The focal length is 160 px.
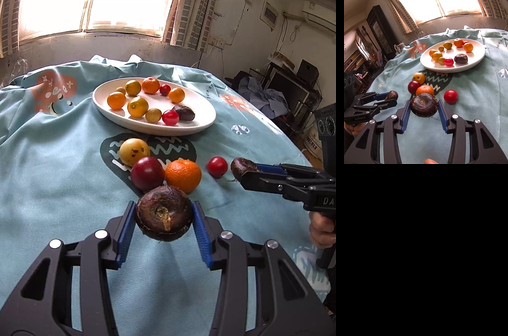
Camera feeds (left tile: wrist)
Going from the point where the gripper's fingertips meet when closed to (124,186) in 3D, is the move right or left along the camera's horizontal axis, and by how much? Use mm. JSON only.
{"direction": "left", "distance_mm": 48}

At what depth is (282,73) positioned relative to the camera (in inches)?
41.40

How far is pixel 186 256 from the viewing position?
0.473 ft

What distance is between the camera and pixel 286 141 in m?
0.410

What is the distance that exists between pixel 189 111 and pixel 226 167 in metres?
0.131

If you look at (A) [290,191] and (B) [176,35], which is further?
(B) [176,35]

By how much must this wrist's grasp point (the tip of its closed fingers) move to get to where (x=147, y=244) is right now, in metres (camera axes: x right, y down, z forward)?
(-0.016, 0.045, 0.014)

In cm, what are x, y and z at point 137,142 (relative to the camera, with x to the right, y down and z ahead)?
(-3.8, -3.1, 19.2)

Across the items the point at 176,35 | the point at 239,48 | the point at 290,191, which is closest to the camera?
the point at 290,191

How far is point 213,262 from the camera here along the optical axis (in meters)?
0.065

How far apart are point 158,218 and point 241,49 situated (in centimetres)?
163.0

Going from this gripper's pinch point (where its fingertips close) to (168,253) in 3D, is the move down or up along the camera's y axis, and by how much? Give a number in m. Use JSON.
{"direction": "down", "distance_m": 0.054}

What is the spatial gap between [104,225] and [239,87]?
1.302 meters

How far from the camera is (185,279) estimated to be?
127 millimetres

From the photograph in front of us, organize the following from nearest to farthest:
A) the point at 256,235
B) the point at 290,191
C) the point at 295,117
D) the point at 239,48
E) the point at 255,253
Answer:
the point at 255,253 → the point at 290,191 → the point at 256,235 → the point at 295,117 → the point at 239,48

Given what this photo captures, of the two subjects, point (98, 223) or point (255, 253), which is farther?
point (98, 223)

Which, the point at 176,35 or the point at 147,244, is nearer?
the point at 147,244

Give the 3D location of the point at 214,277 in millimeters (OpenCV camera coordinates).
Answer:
(49, 115, 132)

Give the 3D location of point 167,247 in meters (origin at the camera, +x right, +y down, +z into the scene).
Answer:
(0.000, 0.080, 0.147)

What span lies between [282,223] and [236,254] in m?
0.207

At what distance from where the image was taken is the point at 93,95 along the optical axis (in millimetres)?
248

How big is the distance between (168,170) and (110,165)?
7.5cm

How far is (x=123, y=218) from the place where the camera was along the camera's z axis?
0.313ft

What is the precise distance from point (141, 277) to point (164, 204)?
0.079 meters

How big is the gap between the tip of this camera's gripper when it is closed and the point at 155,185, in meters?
0.047

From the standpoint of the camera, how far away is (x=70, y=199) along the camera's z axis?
0.496ft

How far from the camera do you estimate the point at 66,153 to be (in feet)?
0.607
